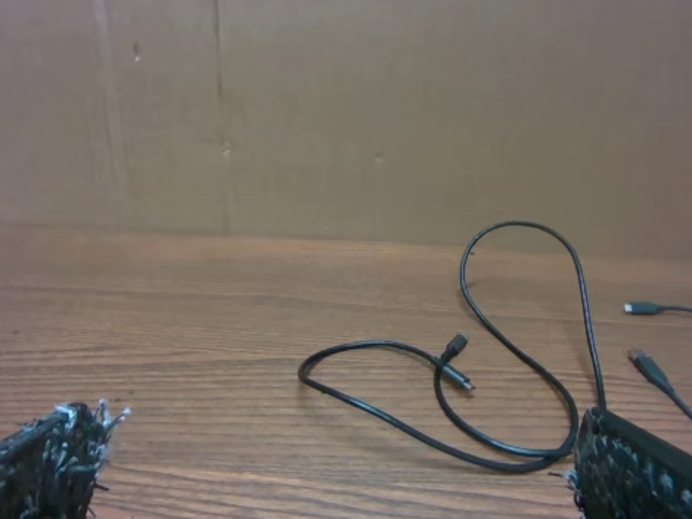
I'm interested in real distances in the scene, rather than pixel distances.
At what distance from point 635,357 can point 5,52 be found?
75.6 centimetres

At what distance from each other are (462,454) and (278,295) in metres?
0.255

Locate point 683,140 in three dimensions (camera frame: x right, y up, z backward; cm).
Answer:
(40.6, 14.3, -56.9)

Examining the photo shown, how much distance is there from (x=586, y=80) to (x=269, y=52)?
1.205ft

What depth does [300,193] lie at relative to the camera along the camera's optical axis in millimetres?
619

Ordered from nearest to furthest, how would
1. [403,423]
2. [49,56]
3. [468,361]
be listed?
[403,423] → [468,361] → [49,56]

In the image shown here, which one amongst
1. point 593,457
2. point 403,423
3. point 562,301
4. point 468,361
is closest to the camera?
point 593,457

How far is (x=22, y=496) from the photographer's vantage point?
6.9 cm

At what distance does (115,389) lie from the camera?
369 millimetres

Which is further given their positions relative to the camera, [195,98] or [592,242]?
[592,242]

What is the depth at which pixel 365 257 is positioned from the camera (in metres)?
0.594

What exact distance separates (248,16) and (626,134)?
46.4cm

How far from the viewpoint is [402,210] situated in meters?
0.620

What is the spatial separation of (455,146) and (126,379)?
0.438 m

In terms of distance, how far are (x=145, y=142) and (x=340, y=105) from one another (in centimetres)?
25.1

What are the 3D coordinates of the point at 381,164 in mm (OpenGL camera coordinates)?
(44, 119, -598)

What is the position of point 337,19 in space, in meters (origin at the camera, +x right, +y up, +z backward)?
(-0.010, 0.270, -0.534)

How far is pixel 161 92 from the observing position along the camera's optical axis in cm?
57.7

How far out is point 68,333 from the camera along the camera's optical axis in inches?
16.94

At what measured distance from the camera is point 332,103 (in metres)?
0.572

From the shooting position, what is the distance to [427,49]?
0.542m

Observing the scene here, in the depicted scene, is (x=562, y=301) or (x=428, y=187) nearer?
(x=562, y=301)

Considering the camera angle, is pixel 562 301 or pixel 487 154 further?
pixel 487 154
